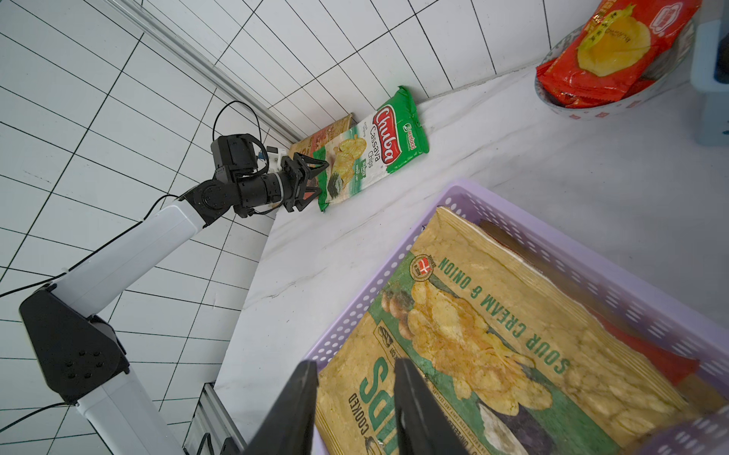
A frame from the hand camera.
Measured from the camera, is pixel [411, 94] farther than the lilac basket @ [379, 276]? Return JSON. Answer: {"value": true}
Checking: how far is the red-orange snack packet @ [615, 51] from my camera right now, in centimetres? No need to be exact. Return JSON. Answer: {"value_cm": 26}
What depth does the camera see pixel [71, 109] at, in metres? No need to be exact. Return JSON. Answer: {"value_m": 0.52}
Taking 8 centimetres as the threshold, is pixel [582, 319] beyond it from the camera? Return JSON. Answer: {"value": true}
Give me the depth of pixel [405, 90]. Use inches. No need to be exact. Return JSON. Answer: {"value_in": 21}
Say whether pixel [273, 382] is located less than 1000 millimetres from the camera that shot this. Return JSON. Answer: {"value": true}
